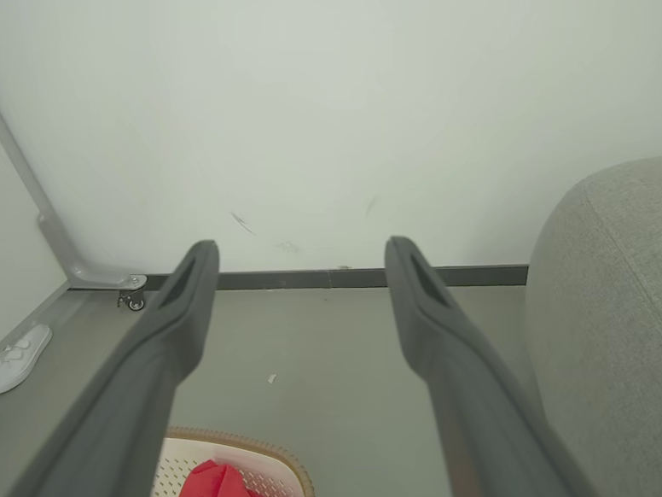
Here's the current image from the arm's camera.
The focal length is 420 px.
Q1. Work out how far the point at (273, 200) is from the camera's viewpoint. Write numbers in words.
A1. seventy-six centimetres

Q2. What's the depth of the point at (29, 229) in this frame? Write numbers in words.
A2. eighty centimetres

Q3. So how far away from us is the point at (302, 219) in this picture? Write numbers in words.
A3. seventy-seven centimetres

